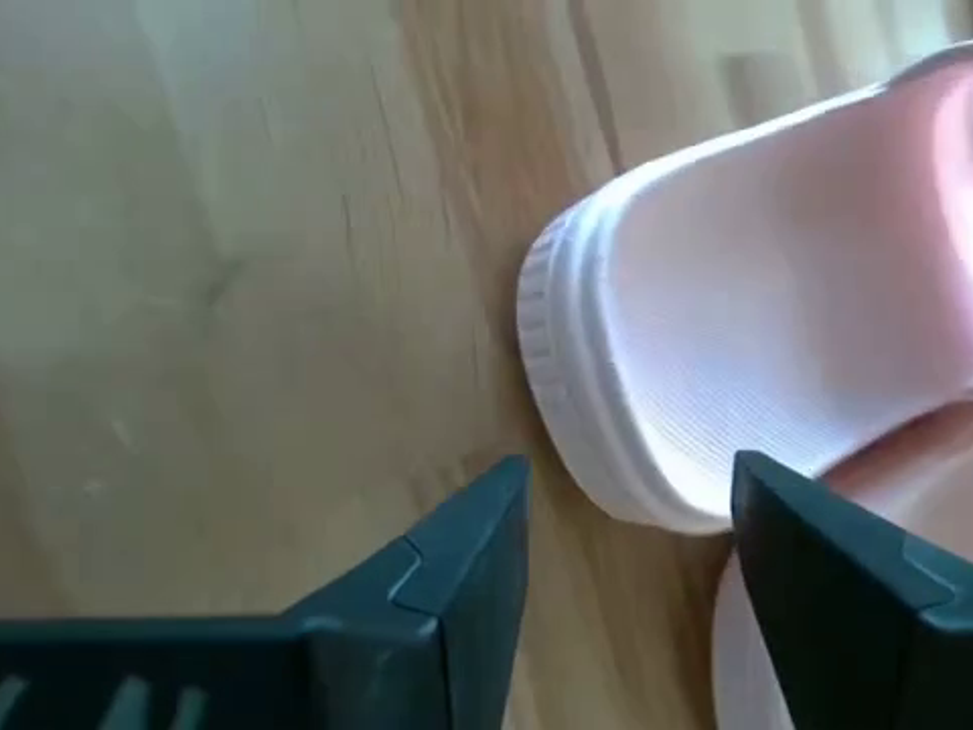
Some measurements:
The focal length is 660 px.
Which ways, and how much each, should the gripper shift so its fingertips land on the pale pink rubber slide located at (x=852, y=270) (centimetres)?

right 6.2, up 1.9, forward 7.6

